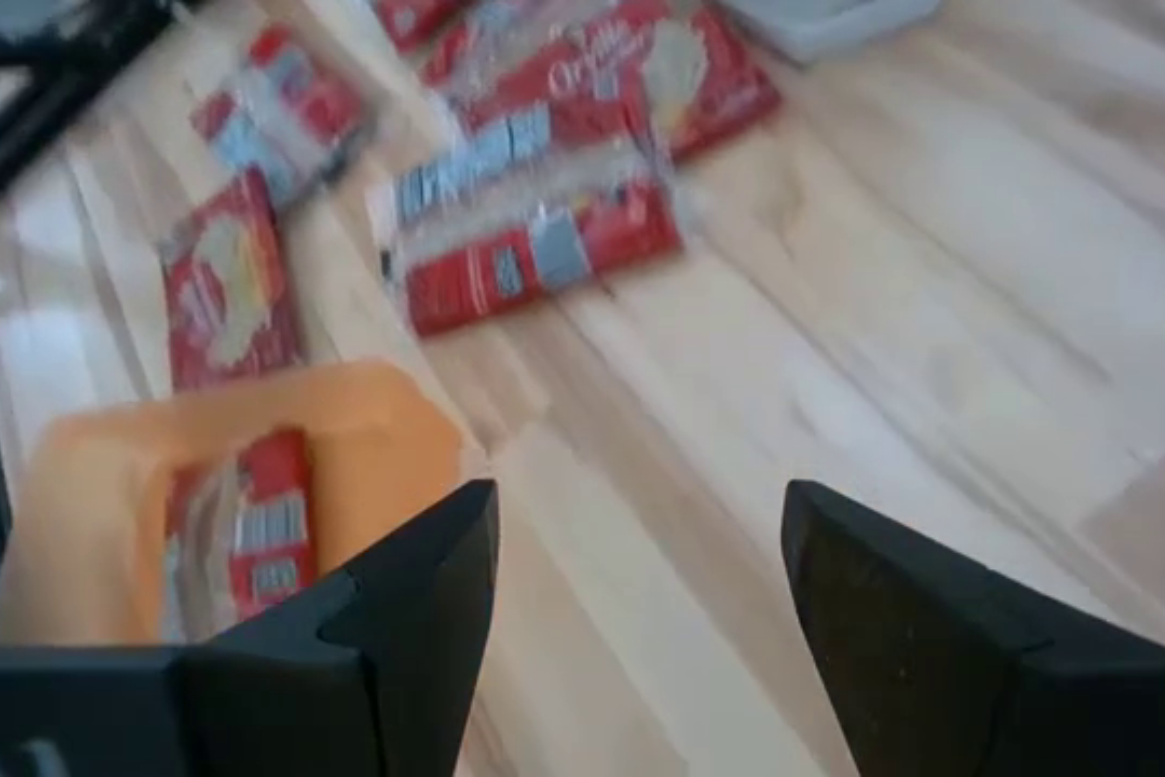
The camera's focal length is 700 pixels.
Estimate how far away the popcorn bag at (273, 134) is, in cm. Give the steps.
Actual size ≈ 9.9 cm
Endpoints: (242, 171), (332, 67)
Apparent size = √((332 - 242)² + (171 - 67)²) = 138 px
Distance from the camera = focal length · actual size / apparent size = 700 · 9.9 / 138 = 50.2 cm
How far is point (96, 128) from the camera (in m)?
0.620
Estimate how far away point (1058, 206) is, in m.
0.296
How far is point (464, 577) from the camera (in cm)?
8.3
